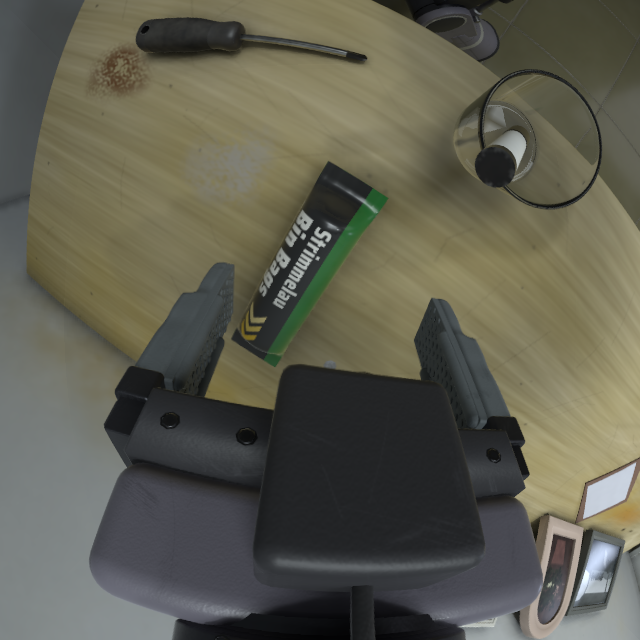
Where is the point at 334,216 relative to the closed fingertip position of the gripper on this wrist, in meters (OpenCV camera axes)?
(0.005, -0.063, 0.056)

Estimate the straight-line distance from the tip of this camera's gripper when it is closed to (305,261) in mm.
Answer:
79

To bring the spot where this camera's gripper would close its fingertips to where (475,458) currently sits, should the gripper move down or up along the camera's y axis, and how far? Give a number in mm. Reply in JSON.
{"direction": "down", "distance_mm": 42}

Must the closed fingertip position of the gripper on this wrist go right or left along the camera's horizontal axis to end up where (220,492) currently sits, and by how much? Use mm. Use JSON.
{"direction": "left", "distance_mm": 24}

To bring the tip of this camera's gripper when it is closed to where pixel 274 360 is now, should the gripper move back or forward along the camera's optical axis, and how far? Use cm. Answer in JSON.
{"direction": "forward", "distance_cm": 15.4}

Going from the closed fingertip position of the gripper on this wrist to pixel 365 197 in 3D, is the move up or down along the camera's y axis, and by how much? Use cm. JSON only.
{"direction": "up", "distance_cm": 8.2}

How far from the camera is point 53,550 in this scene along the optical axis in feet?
0.575

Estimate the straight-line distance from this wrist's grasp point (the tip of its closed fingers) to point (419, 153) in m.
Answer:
0.155

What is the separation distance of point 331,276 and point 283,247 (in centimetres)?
4.2

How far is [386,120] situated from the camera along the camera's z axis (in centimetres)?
21.5

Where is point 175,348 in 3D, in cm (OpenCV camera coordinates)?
(-4.6, 0.9, 9.6)

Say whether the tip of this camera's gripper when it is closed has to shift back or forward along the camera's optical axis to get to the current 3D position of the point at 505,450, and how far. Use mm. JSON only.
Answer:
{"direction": "back", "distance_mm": 86}

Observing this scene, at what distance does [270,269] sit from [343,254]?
5.8cm

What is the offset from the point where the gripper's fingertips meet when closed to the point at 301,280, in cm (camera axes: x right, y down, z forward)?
(-1.9, -2.1, 7.8)

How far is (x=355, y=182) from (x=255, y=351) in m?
0.182

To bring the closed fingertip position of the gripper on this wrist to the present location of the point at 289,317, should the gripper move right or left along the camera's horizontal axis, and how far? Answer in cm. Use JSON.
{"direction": "left", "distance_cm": 2.9}

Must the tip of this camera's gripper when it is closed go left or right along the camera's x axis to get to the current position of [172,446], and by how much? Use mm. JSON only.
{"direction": "left", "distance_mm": 36}

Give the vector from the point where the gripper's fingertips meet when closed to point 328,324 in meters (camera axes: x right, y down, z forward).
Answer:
(0.003, 0.012, 0.152)

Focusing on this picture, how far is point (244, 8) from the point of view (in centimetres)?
17.9

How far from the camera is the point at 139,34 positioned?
17.1 cm
